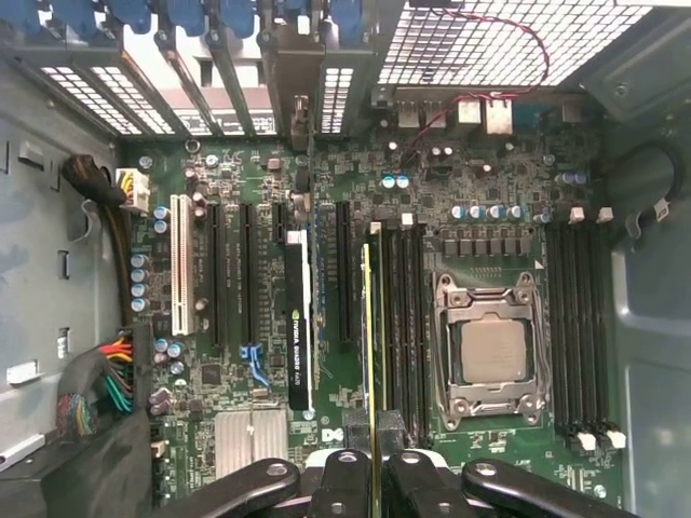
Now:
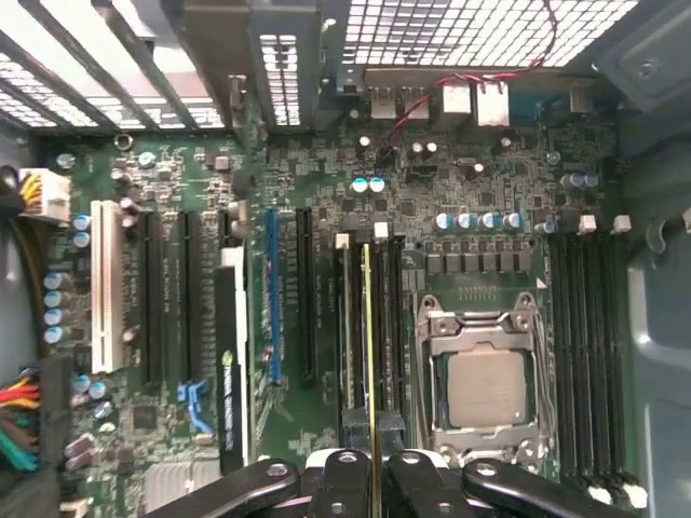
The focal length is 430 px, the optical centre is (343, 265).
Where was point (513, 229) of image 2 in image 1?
[515, 219]
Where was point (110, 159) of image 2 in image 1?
[181, 160]
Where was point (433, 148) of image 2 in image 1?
[449, 151]
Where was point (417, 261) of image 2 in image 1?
[435, 246]
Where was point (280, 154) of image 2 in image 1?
[321, 157]
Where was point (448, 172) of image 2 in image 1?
[461, 171]
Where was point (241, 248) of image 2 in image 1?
[304, 231]
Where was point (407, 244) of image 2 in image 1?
[427, 231]
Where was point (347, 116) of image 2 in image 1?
[377, 124]
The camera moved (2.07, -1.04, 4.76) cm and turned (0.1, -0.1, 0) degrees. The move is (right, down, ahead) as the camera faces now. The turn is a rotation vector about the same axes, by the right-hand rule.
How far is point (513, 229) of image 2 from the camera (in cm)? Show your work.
Match in image 1: (515, 219)
Lens distortion: small
Corrected for the turn = (515, 219) rotated by (-0.1, 0.1, 0) degrees = (516, 220)
Disparity in y = 220 - 229 = -9 px, too small to triangulate
Estimated depth ≈ 24.4 cm
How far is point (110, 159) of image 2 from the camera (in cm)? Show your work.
Match in image 1: (181, 160)
Lens distortion: small
Corrected for the turn = (181, 160) rotated by (-0.1, 0.1, 0) degrees = (182, 161)
Disparity in x = 182 - 110 = 72 px
Pixels from centre = 182 - 343 = -161 px
Depth = (focal length · move right - pixels from centre · move ahead) / disparity = (430 · 2.07 - (-161) · 4.76) / 72 = (890.1 - (-766.36)) / 72 = 1656.46 / 72 = 23.0 cm
